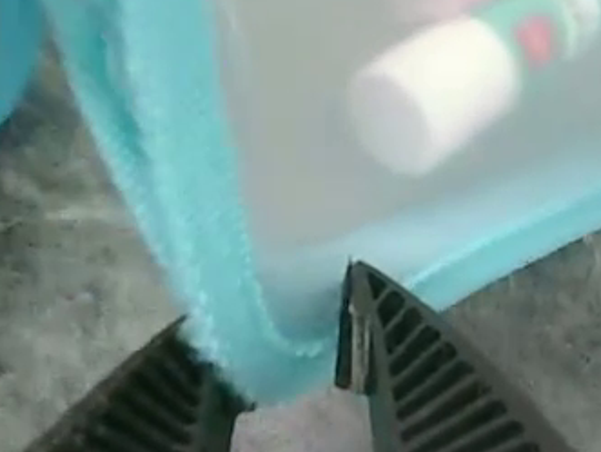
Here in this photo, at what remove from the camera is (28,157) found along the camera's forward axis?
18.6 cm

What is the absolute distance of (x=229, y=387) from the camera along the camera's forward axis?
114 mm

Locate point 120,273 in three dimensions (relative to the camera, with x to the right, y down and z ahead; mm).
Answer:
(-40, 10, 189)

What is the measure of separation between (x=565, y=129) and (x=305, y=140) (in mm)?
67

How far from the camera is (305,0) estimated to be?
16.1 centimetres

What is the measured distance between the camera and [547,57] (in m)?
0.182

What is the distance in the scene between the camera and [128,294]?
18.9 centimetres

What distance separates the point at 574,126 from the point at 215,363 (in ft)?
0.378

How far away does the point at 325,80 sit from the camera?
16.4 cm

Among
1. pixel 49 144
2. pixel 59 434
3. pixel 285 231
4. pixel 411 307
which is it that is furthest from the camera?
pixel 49 144

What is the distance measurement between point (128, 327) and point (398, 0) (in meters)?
0.094

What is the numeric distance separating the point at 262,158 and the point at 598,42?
0.088m

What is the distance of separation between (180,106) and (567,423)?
0.147 meters

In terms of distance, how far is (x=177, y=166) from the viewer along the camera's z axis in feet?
0.335

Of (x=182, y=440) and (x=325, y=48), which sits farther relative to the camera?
(x=325, y=48)

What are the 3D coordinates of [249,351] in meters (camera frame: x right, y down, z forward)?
(-0.007, 0.017, 0.115)

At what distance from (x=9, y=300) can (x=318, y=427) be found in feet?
0.245

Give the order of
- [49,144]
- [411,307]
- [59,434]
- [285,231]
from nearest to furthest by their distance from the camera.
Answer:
1. [59,434]
2. [411,307]
3. [285,231]
4. [49,144]

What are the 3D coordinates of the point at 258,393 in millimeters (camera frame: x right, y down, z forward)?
(-6, 24, 118)

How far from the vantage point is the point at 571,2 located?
0.182 metres

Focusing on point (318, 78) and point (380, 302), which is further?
point (318, 78)

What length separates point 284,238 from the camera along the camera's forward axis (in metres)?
0.158

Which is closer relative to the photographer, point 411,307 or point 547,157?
point 411,307
